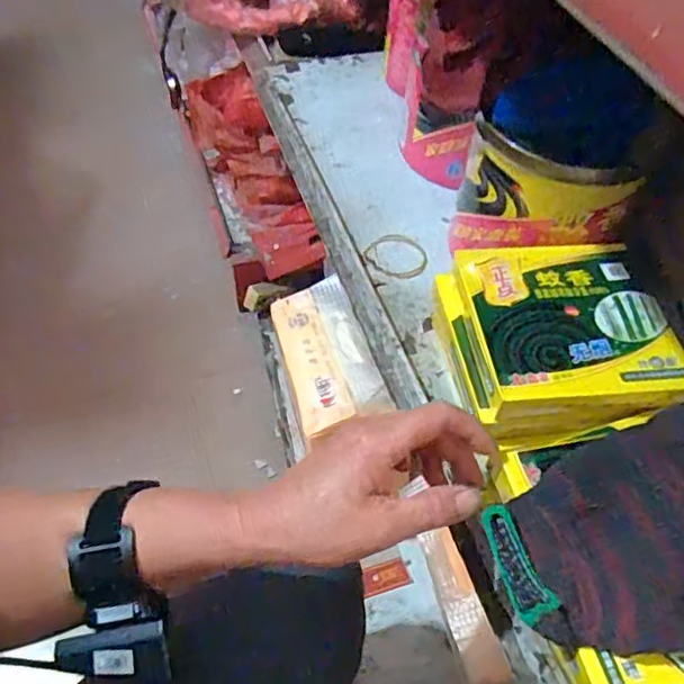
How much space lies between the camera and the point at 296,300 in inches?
29.47

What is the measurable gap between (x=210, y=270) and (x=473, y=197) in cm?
69.3

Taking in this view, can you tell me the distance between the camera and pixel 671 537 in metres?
0.351

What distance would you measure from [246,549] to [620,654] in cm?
19.5

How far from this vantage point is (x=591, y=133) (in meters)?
0.454

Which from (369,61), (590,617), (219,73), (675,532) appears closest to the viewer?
(590,617)

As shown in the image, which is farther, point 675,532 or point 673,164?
point 673,164

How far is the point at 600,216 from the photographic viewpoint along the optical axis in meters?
0.494

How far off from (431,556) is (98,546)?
386mm

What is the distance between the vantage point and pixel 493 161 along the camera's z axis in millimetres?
494

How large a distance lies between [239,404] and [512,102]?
0.661m

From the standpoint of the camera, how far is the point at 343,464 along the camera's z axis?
345 mm

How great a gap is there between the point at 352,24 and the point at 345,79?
0.182 metres

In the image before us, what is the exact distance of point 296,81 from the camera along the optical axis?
2.501 ft

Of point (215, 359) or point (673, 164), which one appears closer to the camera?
point (673, 164)

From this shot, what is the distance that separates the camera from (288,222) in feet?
3.409

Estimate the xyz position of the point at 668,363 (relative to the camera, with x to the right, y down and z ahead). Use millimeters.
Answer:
(224, 15, 438)

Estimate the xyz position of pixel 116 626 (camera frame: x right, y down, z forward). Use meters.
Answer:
(-0.122, 0.154, 0.347)

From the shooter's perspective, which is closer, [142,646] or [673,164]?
[142,646]

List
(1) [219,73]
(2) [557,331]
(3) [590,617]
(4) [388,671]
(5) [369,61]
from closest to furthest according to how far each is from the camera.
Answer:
(3) [590,617] → (2) [557,331] → (4) [388,671] → (5) [369,61] → (1) [219,73]

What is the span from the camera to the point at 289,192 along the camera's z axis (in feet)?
3.351

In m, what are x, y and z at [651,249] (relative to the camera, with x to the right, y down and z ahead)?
(0.242, -0.073, 0.501)

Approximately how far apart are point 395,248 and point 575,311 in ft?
0.627
